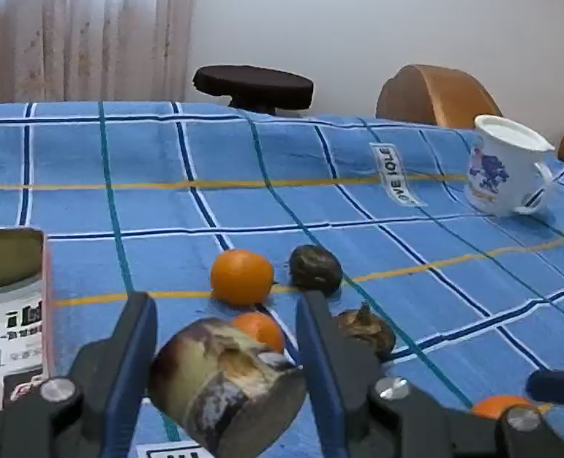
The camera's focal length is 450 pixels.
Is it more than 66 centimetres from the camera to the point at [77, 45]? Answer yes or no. yes
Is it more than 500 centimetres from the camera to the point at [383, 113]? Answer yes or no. no
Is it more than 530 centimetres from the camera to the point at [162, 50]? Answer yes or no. no
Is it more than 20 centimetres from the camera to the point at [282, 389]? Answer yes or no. no
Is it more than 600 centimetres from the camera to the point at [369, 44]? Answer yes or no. no
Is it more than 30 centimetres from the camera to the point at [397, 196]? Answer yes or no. yes
